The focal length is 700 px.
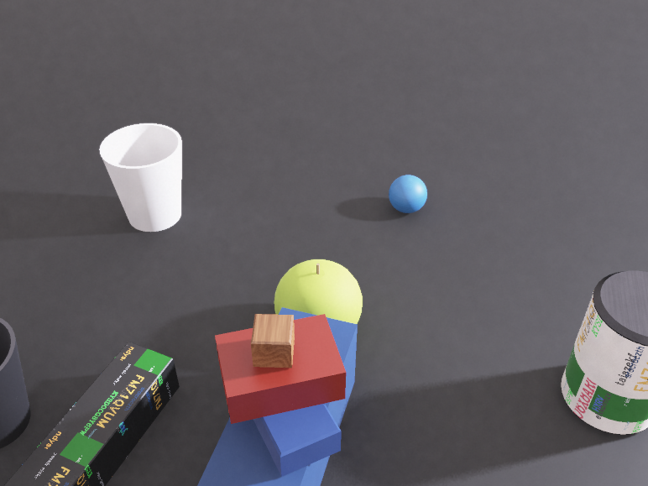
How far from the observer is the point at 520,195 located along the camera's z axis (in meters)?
0.764

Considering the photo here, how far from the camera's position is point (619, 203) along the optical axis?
2.473 feet

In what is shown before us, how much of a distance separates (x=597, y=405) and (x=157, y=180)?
431 mm

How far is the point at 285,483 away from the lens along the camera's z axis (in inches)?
17.01

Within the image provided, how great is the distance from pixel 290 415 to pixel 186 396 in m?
0.155

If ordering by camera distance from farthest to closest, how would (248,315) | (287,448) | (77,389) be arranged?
1. (248,315)
2. (77,389)
3. (287,448)

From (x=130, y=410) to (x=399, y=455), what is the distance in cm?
20.2

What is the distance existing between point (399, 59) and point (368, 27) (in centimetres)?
11.2

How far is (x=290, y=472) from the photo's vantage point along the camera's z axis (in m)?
0.435

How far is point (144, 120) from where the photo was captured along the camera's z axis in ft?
2.880

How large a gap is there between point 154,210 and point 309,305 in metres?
0.223

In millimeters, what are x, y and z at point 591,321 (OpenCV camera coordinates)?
(191, 56, 502)

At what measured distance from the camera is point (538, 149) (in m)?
0.830

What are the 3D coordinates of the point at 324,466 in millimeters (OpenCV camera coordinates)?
(0, 162, 509)

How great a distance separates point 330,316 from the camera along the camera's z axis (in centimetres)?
56.1

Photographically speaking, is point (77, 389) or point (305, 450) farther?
point (77, 389)

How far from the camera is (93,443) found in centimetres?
49.0

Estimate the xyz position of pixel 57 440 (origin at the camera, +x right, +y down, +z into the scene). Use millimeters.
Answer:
(-187, 139, 491)

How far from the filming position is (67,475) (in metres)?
0.471

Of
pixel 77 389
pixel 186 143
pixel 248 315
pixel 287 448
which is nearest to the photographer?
pixel 287 448

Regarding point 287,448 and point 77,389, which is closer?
point 287,448

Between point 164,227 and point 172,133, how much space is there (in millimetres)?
96
